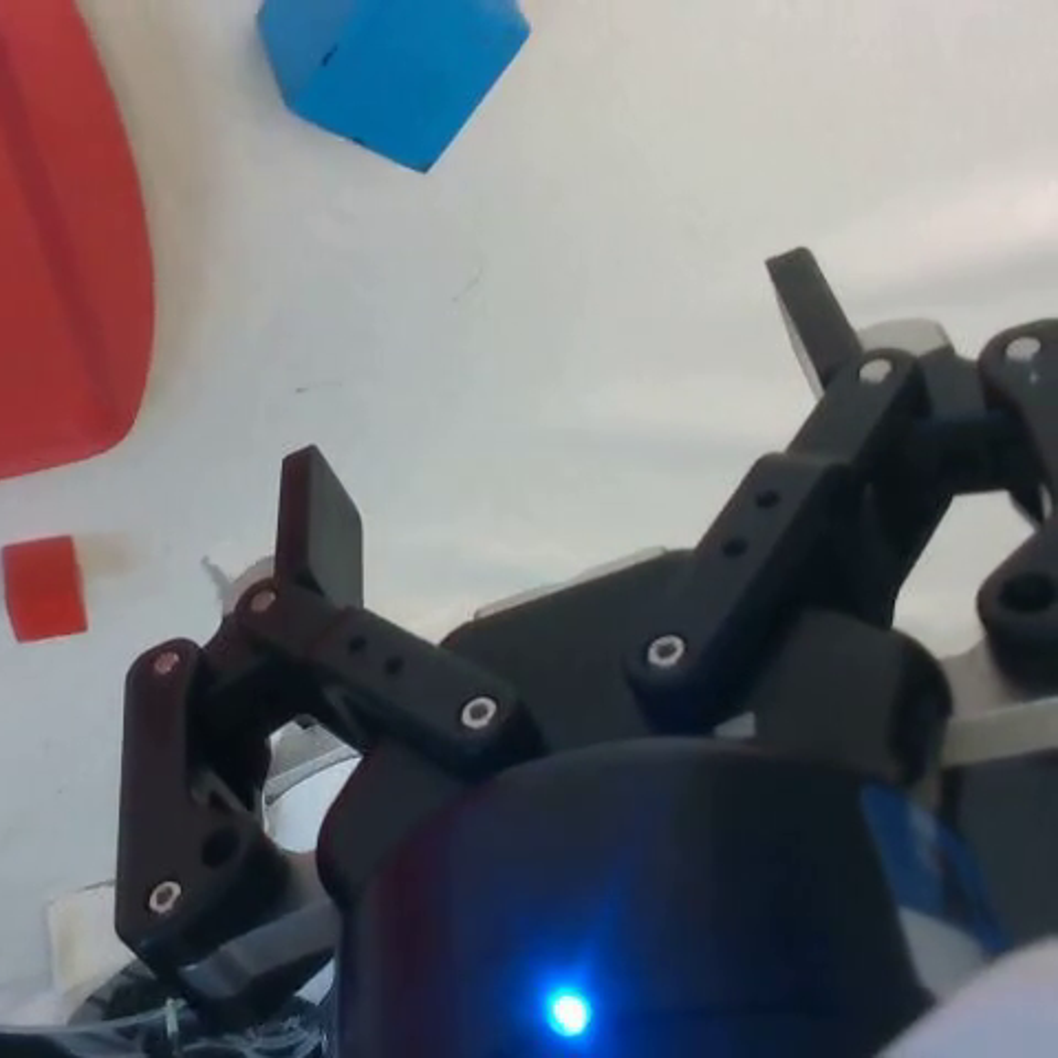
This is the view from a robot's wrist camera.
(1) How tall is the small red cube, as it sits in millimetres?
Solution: 31
